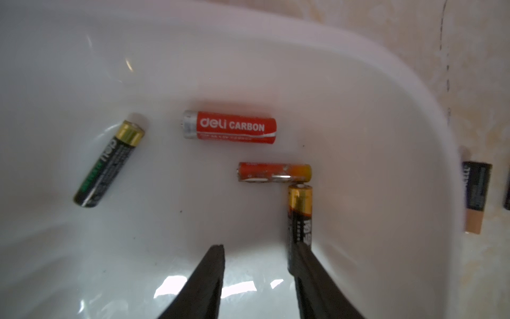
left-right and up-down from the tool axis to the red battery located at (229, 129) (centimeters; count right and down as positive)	[-1.5, -5.8]
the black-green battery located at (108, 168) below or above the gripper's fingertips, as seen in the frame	above
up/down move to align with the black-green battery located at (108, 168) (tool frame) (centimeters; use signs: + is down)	-4.4
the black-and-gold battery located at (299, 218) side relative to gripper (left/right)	right
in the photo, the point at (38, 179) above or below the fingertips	above
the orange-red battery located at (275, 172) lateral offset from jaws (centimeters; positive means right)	+1.0
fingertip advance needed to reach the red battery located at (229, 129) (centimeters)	2.6
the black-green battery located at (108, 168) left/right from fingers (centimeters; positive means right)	-7.3
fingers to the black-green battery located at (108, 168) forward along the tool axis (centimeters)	1.2
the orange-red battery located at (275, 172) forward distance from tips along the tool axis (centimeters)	2.6
